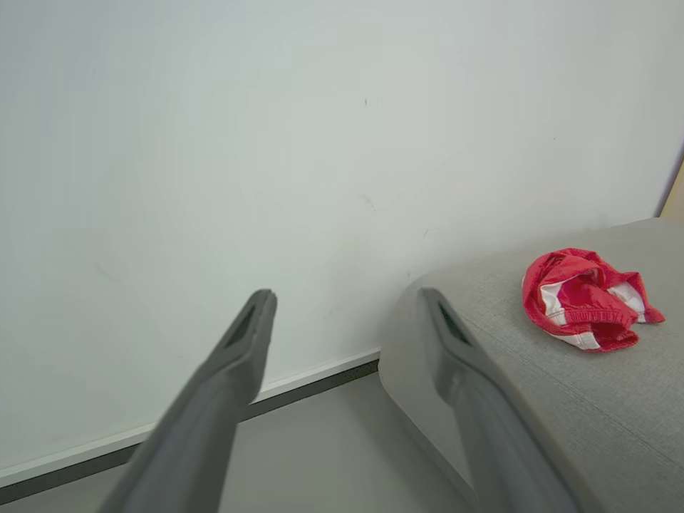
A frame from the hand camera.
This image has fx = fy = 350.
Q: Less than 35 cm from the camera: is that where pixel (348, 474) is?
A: Nope
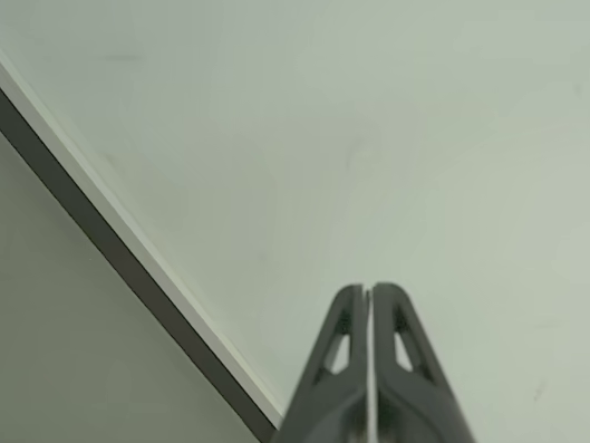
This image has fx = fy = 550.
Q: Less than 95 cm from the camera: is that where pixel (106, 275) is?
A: Yep
